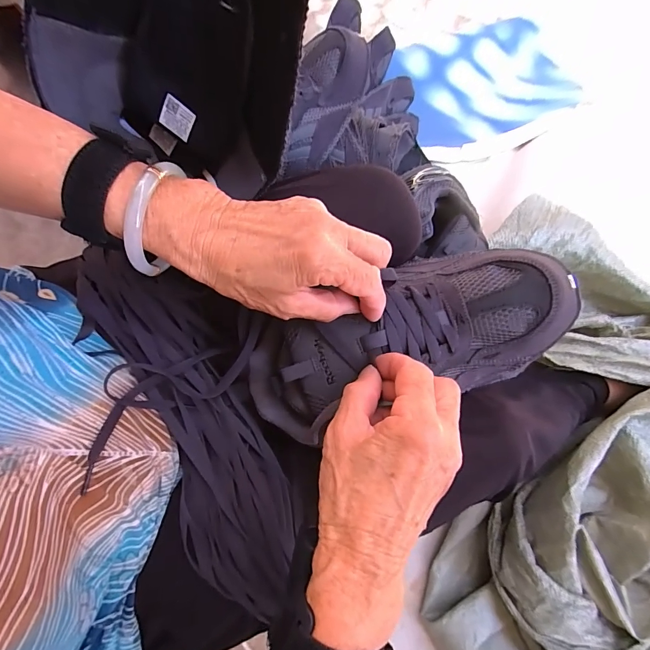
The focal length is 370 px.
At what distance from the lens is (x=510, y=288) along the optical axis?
25.1cm

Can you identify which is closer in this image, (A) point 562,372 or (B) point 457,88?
(A) point 562,372

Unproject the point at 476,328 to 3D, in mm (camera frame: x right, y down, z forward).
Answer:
(106, 2, 258)

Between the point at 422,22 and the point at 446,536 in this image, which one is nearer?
the point at 446,536

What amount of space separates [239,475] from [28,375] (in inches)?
6.10

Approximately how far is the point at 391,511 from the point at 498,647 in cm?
63.4

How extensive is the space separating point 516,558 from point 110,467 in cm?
54.2

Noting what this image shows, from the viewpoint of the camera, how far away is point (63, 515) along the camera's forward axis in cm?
22.3

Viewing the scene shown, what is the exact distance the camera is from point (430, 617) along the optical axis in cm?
57.5

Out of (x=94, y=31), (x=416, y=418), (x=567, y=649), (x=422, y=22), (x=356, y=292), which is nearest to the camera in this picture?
(x=416, y=418)

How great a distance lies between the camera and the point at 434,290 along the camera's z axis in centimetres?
26.5

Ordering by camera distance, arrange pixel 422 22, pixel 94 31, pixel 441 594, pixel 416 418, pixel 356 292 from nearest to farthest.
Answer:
pixel 416 418 → pixel 356 292 → pixel 94 31 → pixel 441 594 → pixel 422 22

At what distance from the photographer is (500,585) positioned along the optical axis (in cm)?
53.6

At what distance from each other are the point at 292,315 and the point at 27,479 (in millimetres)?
172

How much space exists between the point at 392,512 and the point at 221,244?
0.549 ft

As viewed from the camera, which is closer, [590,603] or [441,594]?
[590,603]

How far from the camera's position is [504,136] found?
2.517 ft

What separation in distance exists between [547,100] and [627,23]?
40.75 inches

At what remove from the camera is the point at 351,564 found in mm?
175

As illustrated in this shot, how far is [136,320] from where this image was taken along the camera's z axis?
283 mm

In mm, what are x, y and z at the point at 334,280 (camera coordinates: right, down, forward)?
(5, -26, 211)

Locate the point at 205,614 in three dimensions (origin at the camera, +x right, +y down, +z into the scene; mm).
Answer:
(-90, 219, 279)

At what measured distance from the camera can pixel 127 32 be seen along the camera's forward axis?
0.874 feet
